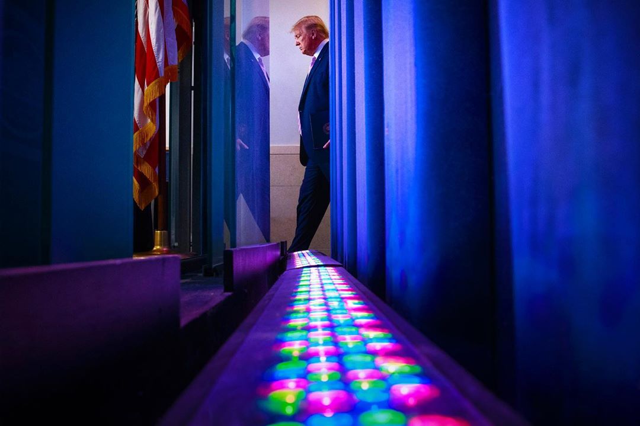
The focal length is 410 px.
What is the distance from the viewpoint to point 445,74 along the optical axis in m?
0.49

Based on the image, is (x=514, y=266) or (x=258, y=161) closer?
(x=514, y=266)

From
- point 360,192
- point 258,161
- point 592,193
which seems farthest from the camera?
point 258,161

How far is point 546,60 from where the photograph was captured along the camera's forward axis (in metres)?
0.30

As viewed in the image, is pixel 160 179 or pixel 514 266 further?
pixel 160 179

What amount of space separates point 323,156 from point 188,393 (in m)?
3.17

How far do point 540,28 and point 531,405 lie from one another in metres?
0.29

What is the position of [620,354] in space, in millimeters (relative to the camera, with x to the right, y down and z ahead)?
(188, 88, 260)

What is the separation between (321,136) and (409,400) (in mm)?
3202

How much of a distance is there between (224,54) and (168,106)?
1399mm

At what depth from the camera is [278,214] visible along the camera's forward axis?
4176 mm

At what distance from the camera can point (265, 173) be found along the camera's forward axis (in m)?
3.04

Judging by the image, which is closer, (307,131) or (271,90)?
(307,131)

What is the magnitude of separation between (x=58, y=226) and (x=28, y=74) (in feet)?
0.79

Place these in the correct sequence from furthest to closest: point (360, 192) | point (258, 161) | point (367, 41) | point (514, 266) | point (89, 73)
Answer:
point (258, 161)
point (360, 192)
point (367, 41)
point (89, 73)
point (514, 266)

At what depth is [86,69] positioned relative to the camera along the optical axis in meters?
0.75

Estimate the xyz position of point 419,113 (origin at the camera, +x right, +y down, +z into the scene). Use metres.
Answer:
(0.12, -0.12, 0.50)

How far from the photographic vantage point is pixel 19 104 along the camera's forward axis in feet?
2.03

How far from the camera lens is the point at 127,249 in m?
0.86

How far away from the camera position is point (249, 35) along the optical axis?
2.38 metres

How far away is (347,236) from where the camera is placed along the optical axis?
140cm

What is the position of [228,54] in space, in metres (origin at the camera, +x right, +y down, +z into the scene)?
(-0.51, -0.89, 2.32)

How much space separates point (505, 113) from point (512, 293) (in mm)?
159
